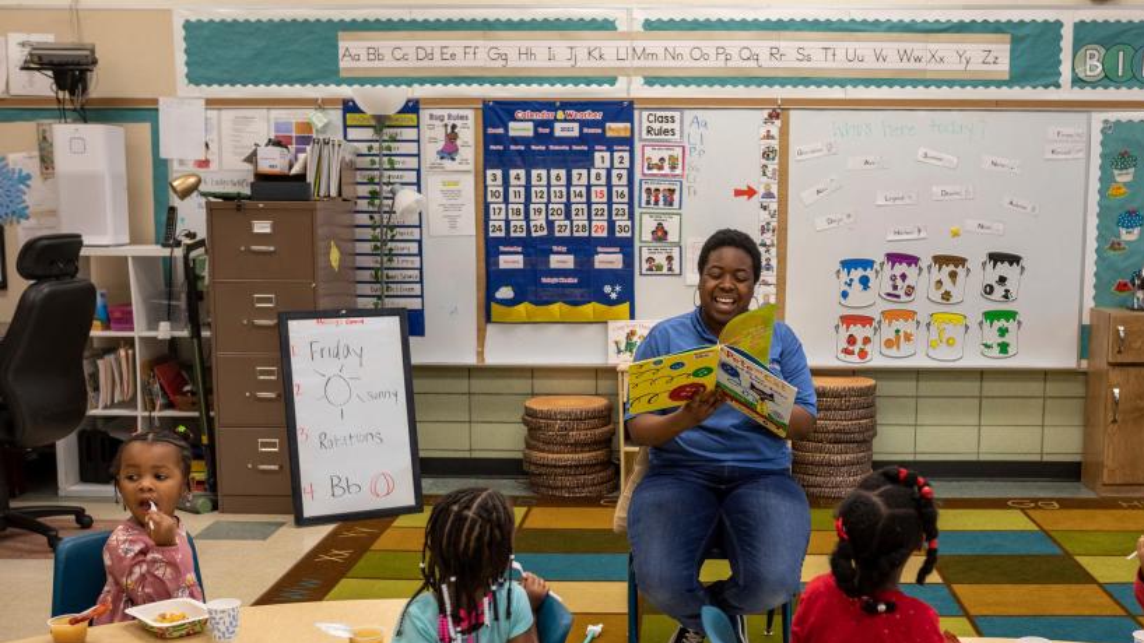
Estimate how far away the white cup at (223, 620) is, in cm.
271.7
